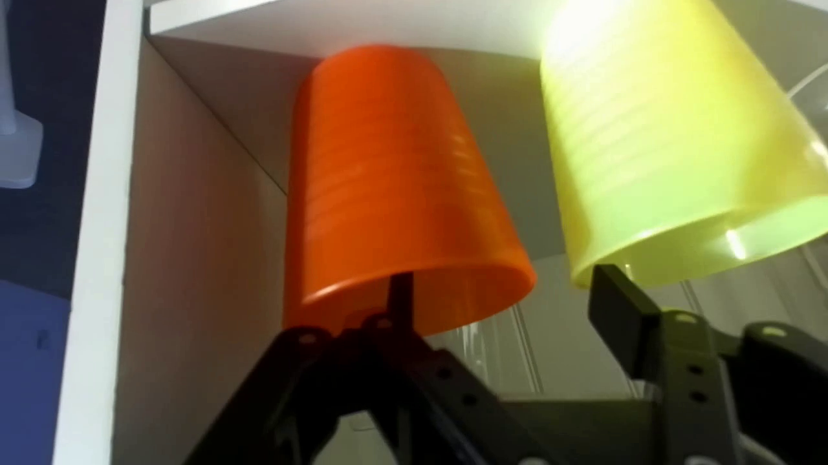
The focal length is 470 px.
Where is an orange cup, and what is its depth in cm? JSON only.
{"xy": [398, 210], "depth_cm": 12.0}
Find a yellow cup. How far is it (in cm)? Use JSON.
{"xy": [691, 154], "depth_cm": 12.2}
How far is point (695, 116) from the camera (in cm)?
12.6
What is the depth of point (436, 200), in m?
0.12
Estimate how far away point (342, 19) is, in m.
0.14
